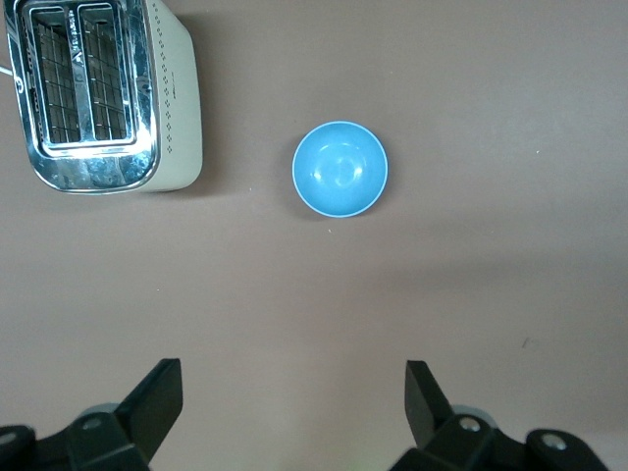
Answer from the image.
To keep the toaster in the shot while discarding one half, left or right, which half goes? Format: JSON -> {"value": "right"}
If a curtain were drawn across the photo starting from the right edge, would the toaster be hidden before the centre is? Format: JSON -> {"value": "no"}
